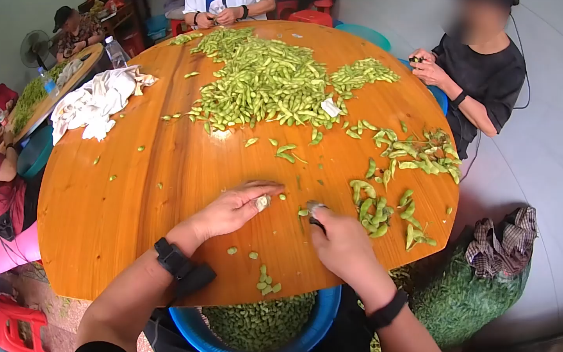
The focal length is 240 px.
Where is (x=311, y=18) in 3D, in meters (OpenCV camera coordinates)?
(0.270, -1.406, 1.806)

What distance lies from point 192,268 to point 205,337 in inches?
10.97

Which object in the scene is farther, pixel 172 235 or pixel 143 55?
pixel 143 55

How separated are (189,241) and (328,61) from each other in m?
0.68

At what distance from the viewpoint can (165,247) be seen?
0.969 feet

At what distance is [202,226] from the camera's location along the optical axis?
0.33 m

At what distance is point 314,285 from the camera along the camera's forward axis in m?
0.34

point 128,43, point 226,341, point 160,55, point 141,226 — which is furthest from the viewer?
point 128,43

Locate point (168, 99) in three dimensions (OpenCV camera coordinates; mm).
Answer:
(-333, -225, 627)

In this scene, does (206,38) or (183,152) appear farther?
(206,38)

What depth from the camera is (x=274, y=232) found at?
0.40m

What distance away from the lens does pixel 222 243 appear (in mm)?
382

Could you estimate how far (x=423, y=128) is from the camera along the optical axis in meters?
0.53

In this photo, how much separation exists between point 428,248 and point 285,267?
0.26 meters

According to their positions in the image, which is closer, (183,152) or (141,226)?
(141,226)

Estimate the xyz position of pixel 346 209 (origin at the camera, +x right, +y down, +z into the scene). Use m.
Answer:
(0.119, 0.061, 0.425)

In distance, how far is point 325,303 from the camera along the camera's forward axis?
0.52 m

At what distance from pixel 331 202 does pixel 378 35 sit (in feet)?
5.48

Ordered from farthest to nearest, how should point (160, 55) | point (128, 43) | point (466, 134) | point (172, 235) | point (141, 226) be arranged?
point (128, 43) → point (160, 55) → point (466, 134) → point (141, 226) → point (172, 235)

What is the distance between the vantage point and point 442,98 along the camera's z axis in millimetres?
683

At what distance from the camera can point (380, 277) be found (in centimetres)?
26.3

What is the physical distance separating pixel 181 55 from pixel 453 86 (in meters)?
1.01

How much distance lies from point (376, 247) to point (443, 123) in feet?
1.43
